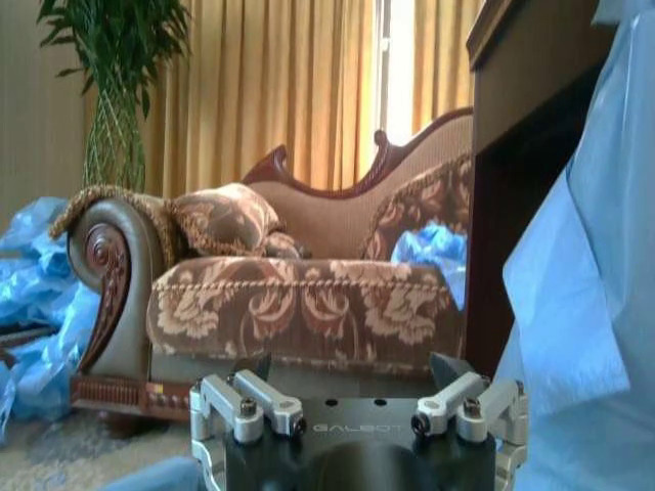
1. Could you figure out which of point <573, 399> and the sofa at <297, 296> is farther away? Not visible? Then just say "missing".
sofa at <297, 296>
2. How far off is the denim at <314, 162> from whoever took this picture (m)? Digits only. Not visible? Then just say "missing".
missing
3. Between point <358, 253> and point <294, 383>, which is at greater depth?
point <358, 253>
